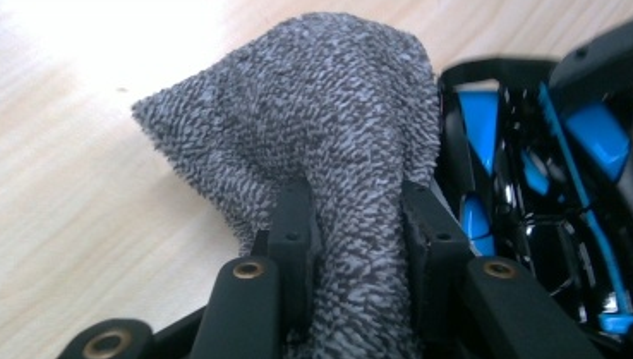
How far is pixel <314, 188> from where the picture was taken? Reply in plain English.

Pixel <314, 188> appears at a camera distance of 90 millimeters.

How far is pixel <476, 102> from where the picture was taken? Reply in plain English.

Pixel <476, 102> appears at a camera distance of 127 millimeters.

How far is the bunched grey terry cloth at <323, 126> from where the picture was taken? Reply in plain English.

The bunched grey terry cloth at <323, 126> appears at a camera distance of 89 millimeters.

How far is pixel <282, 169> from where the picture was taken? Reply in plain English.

Pixel <282, 169> appears at a camera distance of 97 millimeters.

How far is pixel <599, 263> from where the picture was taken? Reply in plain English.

Pixel <599, 263> appears at a camera distance of 98 millimeters.

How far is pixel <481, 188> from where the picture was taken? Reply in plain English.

Pixel <481, 188> appears at a camera distance of 113 millimeters.

